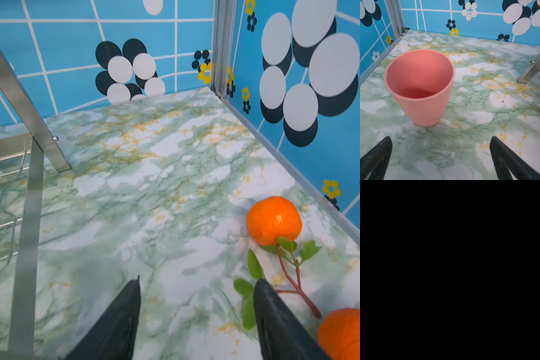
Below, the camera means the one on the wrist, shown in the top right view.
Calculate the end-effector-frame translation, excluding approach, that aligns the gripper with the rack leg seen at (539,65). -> right 21.2 cm / up 2.6 cm
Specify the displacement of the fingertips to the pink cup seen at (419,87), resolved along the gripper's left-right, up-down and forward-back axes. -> left 3.4 cm / up 0.3 cm / forward 9.7 cm
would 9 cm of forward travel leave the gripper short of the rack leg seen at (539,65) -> yes
